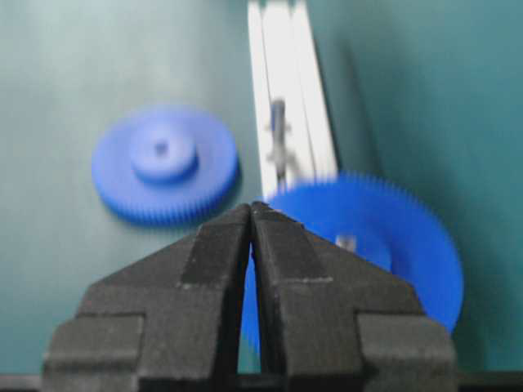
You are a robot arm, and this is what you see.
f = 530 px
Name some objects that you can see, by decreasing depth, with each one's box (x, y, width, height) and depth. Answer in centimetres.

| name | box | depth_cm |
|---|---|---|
| white plastic bar | [248, 2, 30, 197] | 49.6 |
| white plastic bar | [292, 0, 46, 179] | 44.8 |
| metal pin | [268, 99, 21, 90] | 43.1 |
| blue plastic gear | [92, 107, 146, 118] | 42.3 |
| blue plastic gear | [269, 175, 194, 156] | 35.3 |

